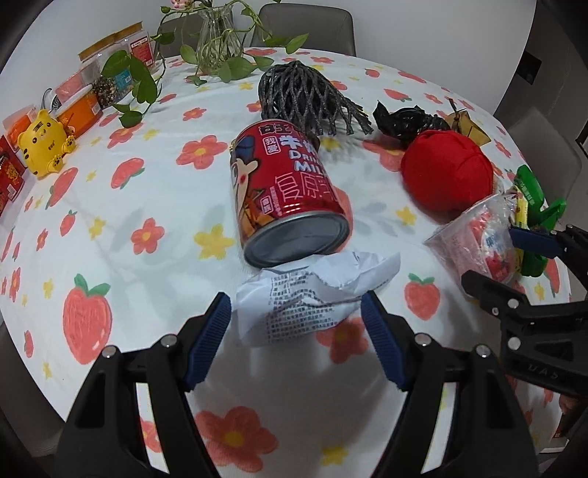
Query: What is the true 3D distance from the tablecloth at (110, 228) to the spot at pixel (269, 170)? (in cm)
Result: 17.5 centimetres
Query: If you measured straight from the red milk can at (287, 191) to the crumpled paper at (315, 298) with a ruler, what would you get? (in cm)
Result: 6.2 centimetres
Query: Which object has the greater depth, the spot at pixel (198, 147) or the red milk can at (287, 191)?
Result: the spot at pixel (198, 147)
Query: Tell me the distance from the camera to the spot at pixel (136, 286). (in cm)
Result: 14.2 centimetres
Query: Need to know the nearer one: the crumpled paper at (315, 298) or the tablecloth at (110, 228).
Result: the crumpled paper
Query: Compare the spot at pixel (411, 179) with the spot at pixel (269, 170): which one is closer to the camera?
Result: the spot at pixel (269, 170)
Query: Which is closer: the spot at pixel (149, 230), the spot at pixel (334, 351)?
Result: the spot at pixel (334, 351)
Query: how far is it the spot at pixel (183, 289) to the spot at pixel (136, 286)
(in cm)
Result: 4.4 centimetres
